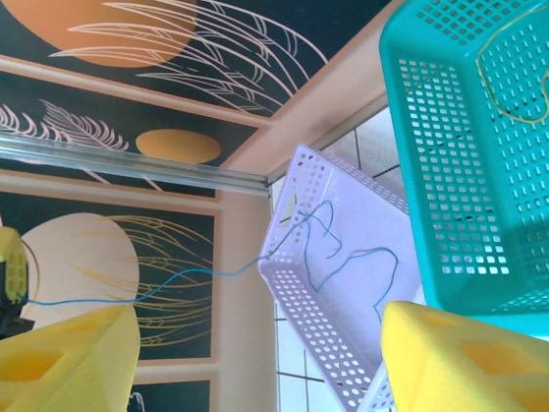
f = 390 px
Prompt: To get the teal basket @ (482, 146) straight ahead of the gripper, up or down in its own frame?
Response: Down

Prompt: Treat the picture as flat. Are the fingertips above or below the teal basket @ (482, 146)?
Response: Below

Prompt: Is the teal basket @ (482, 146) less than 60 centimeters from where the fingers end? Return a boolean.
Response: True

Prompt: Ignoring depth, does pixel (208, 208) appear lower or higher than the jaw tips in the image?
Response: Higher

